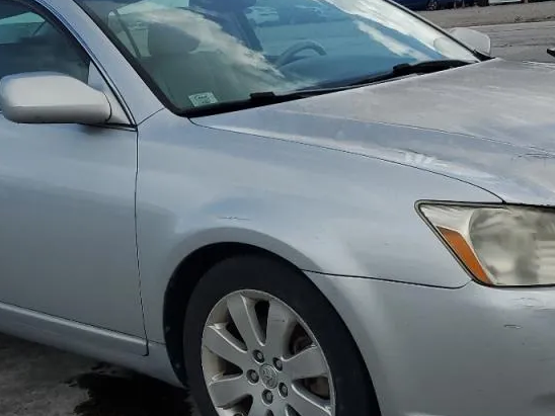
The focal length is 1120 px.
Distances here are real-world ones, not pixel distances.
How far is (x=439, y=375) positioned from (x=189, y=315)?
33.9 inches

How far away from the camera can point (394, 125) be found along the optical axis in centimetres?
321

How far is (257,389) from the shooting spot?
10.6ft

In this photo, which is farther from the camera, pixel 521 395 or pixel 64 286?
pixel 64 286

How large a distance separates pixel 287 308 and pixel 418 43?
1.71m

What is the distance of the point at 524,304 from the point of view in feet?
8.75

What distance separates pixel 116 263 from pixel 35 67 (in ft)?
2.93

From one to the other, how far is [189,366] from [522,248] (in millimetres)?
1153

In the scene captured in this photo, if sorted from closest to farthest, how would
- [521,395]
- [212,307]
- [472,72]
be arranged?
[521,395], [212,307], [472,72]

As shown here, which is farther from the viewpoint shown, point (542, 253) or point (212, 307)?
point (212, 307)

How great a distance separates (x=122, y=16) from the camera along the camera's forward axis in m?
3.88

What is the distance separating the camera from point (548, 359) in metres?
2.65

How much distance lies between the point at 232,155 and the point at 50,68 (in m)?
1.02

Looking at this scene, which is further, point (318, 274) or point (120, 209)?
point (120, 209)

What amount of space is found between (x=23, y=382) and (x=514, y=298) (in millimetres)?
2374

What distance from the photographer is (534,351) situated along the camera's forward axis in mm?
2659

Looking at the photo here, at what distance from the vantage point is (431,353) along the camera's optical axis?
9.09ft

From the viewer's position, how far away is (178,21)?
3918 mm

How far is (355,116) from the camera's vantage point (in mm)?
3315

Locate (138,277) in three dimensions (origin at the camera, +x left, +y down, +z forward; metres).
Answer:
(0.43, 0.22, 3.45)

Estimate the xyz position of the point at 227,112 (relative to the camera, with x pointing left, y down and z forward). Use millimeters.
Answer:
(155, -294, 3477)

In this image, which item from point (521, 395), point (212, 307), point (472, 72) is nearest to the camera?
point (521, 395)

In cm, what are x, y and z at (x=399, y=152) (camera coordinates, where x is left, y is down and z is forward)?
(-32, -15, 298)
